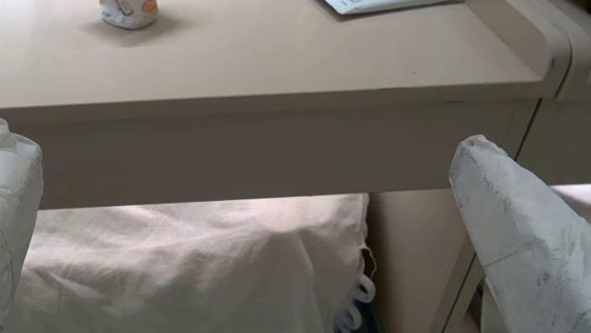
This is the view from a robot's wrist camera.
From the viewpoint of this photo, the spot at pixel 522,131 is 45.1 cm away.
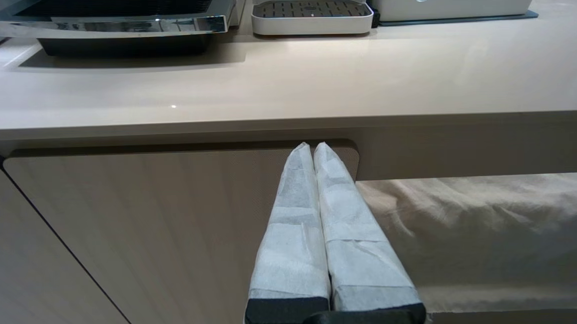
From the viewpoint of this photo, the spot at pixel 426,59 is 45.4 cm away.
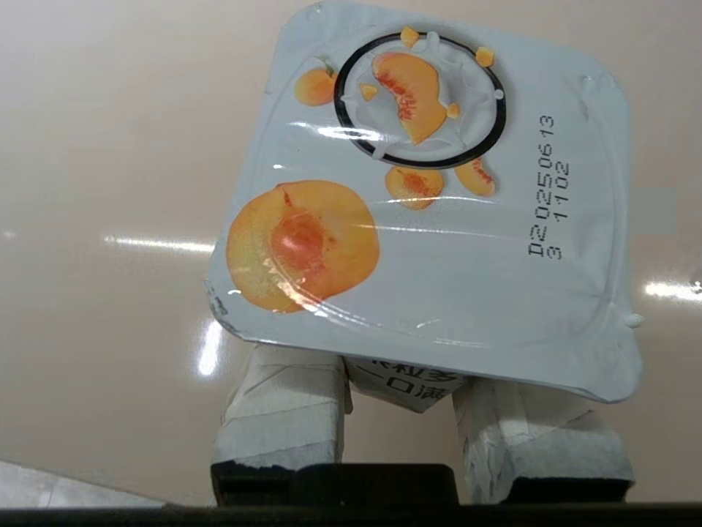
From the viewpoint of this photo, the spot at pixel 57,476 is 20.6 cm away.
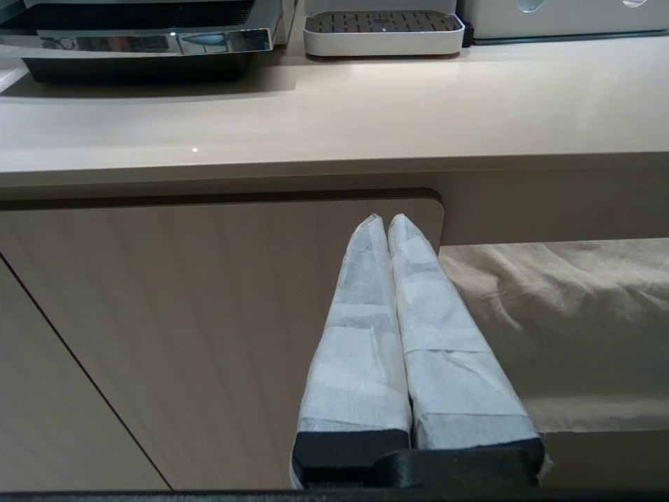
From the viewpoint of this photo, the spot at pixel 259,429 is 67.2 cm away.
